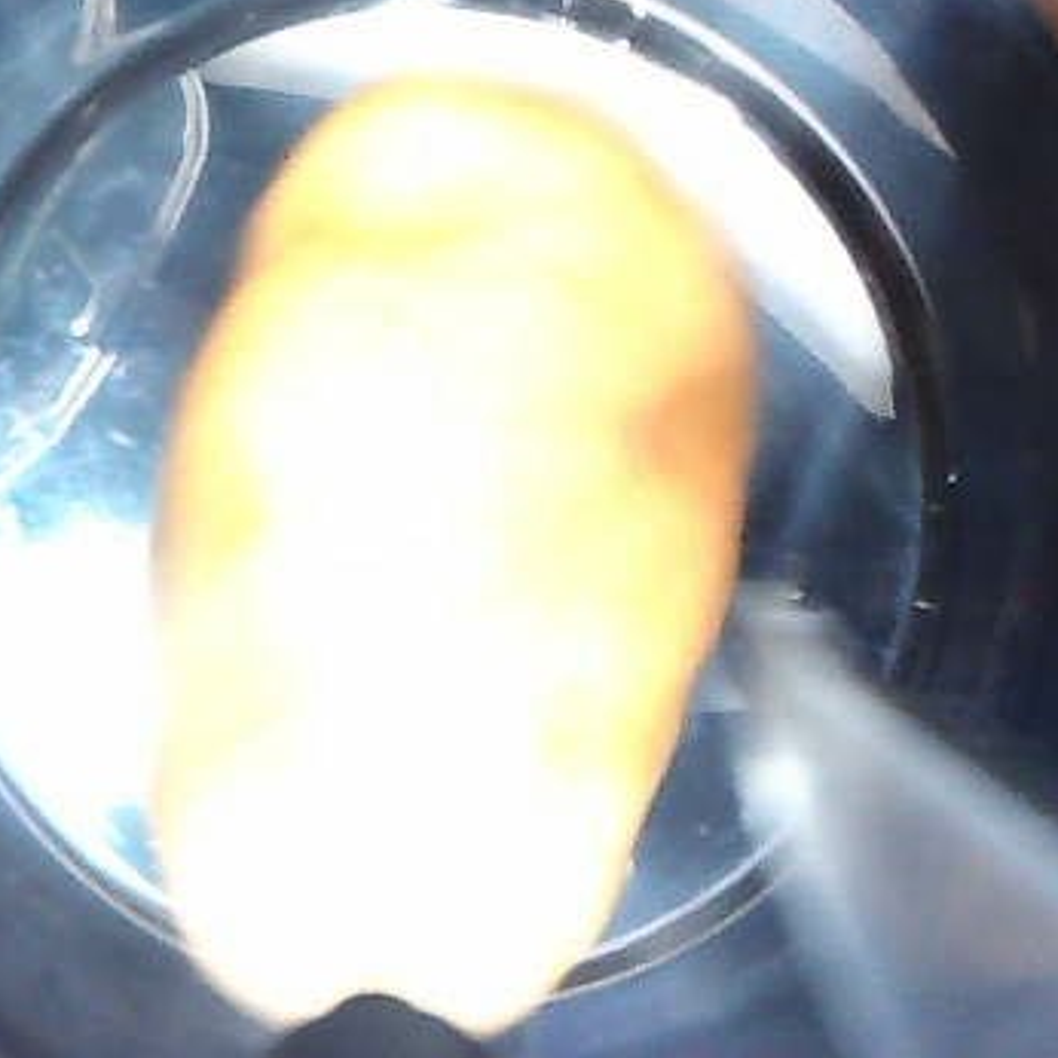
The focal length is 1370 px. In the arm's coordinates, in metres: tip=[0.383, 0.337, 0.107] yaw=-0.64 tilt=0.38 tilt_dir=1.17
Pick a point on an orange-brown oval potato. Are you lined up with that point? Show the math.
Orange-brown oval potato: at (466, 429)
Going straight down, the gripper lands at: (356, 637)
Offset right in the picture ≈ 0.011 m
Offset up in the picture ≈ 0.021 m
Picture right, in the arm's axes = (cos(yaw), sin(yaw)) = (cos(-0.64), sin(-0.64)) = (0.802, -0.597)
Picture up, in the arm's axes = (-sin(yaw), cos(yaw)) = (0.597, 0.802)
Move = offset right × picture right + offset up × picture up = 0.011 × (0.802, -0.597) + 0.021 × (0.597, 0.802) = (0.021, 0.010) m
Target = tip + move = (0.383, 0.337) + (0.021, 0.010) = (0.404, 0.347) m
Length of the move = √(0.021² + 0.010²) = 0.023 m
Lined up (within 0.02 m)? 0.023 ≥ 0.02, so no
